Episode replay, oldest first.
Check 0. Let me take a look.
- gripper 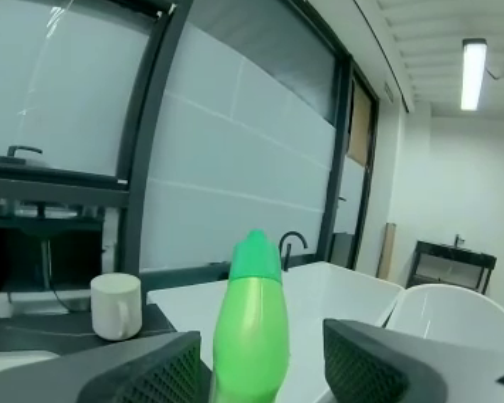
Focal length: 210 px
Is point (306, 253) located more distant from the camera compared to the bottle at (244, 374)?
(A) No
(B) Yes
B

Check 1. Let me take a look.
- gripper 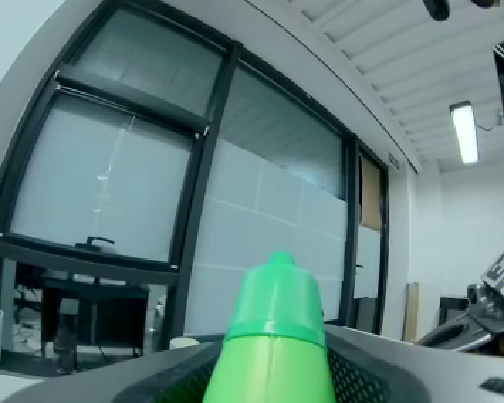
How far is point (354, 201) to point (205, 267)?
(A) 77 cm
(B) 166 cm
B

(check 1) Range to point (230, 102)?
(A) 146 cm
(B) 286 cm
A

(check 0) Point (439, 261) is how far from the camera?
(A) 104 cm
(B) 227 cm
B

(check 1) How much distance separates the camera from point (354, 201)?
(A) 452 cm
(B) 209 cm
B

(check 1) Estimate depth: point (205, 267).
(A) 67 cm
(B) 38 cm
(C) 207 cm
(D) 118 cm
D

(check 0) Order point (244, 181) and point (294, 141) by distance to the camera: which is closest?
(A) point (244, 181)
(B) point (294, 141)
A

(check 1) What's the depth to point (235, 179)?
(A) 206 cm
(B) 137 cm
B

